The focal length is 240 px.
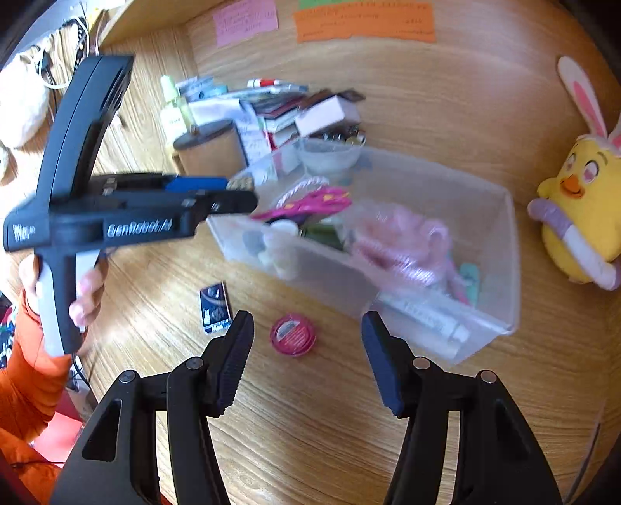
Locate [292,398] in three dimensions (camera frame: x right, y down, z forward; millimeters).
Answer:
(-9, 102, 153)

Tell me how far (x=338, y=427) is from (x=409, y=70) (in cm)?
40.1

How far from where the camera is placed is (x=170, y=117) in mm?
278

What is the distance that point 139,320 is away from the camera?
21.4 centimetres

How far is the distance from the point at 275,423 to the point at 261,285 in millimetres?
128

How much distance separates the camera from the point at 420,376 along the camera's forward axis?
6.7 centimetres

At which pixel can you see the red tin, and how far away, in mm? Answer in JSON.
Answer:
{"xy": [293, 334], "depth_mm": 180}

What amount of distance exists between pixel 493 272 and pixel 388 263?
0.345 ft

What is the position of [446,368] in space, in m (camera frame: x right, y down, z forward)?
(0.108, 0.085, 0.147)

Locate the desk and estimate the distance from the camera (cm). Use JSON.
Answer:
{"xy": [311, 427], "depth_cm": 13.6}

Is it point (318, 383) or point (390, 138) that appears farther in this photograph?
point (390, 138)

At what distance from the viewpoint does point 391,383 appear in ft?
0.230

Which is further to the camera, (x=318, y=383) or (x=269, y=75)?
(x=269, y=75)

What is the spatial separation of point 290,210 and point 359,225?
0.102 m

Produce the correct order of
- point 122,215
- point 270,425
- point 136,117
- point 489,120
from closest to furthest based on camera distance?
point 122,215 → point 270,425 → point 489,120 → point 136,117

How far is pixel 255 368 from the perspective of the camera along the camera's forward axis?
17.2cm

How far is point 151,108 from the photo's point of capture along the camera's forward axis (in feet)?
1.078

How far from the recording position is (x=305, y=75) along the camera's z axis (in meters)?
0.307

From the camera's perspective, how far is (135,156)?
34.7 cm
